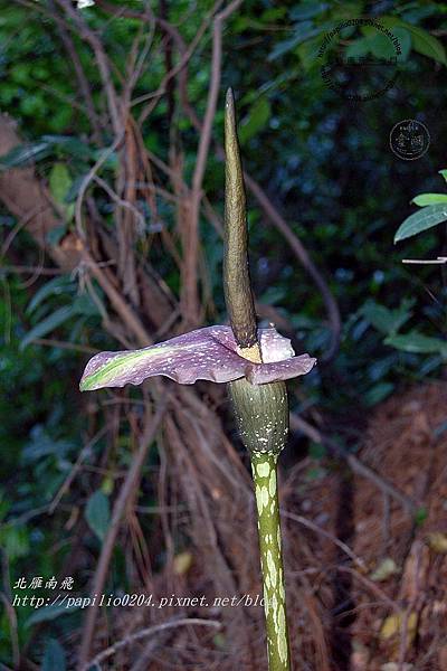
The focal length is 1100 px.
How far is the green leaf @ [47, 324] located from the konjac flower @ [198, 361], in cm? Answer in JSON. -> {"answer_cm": 61.3}
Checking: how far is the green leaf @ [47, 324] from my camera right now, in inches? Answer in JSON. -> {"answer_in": 51.4}
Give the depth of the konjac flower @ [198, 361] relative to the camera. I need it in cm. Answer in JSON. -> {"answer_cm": 72.5}
